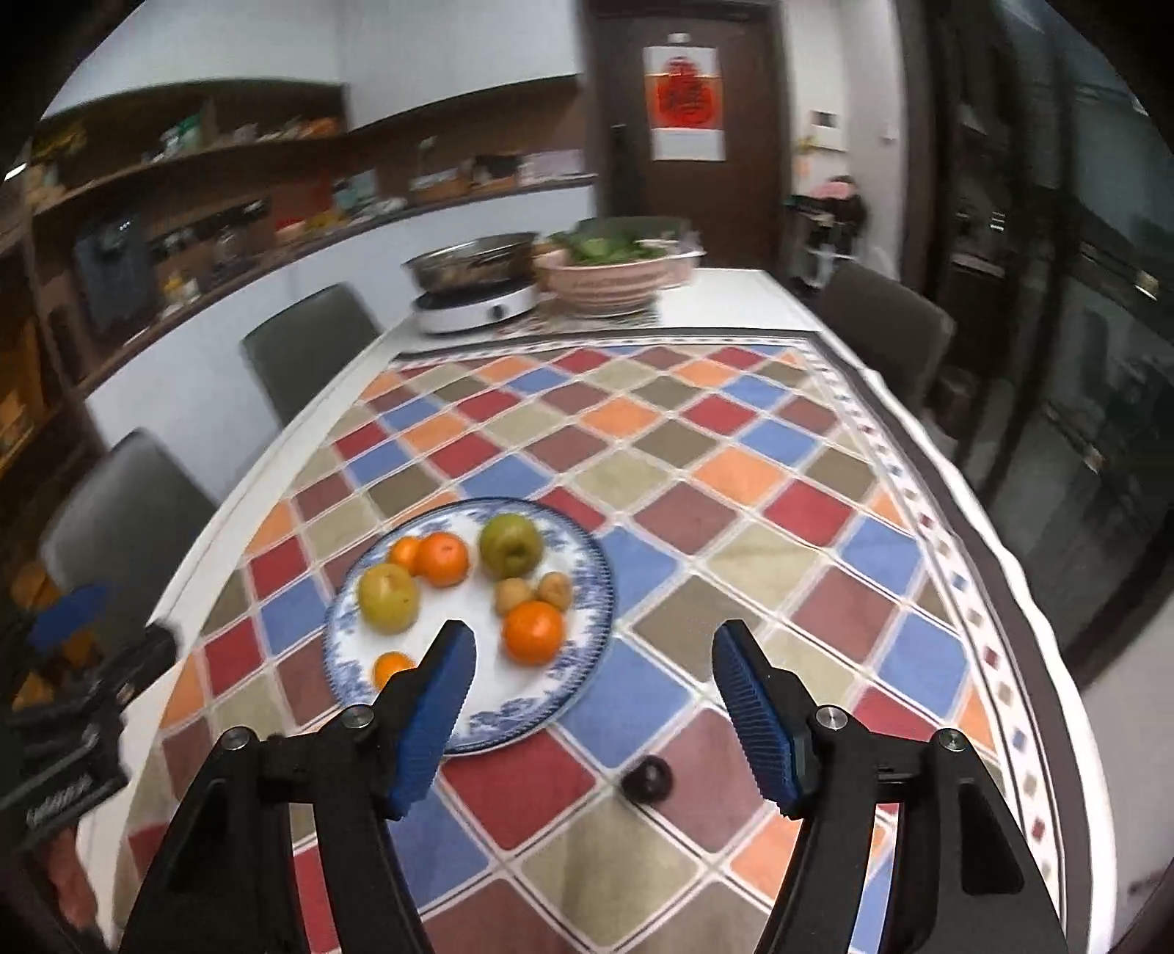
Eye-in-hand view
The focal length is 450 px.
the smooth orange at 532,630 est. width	4 cm
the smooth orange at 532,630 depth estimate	26 cm
